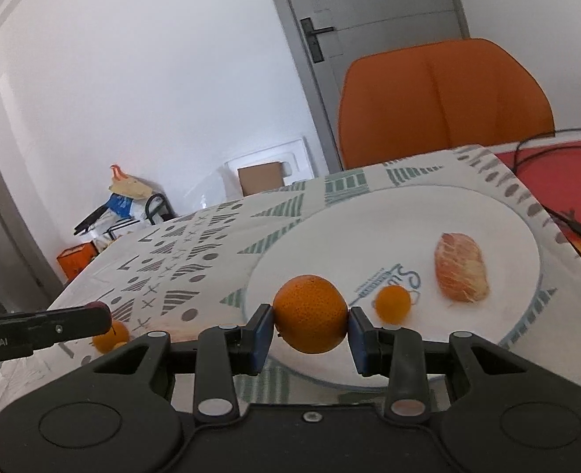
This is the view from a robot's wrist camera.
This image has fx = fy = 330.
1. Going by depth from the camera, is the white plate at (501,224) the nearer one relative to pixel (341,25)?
yes
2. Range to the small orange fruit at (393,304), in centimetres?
19.3
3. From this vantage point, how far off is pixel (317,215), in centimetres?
30.1
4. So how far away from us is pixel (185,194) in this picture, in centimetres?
192.4
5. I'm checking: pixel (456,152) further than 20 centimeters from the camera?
yes
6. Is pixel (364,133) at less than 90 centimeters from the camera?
yes
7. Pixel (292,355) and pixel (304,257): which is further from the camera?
pixel (304,257)
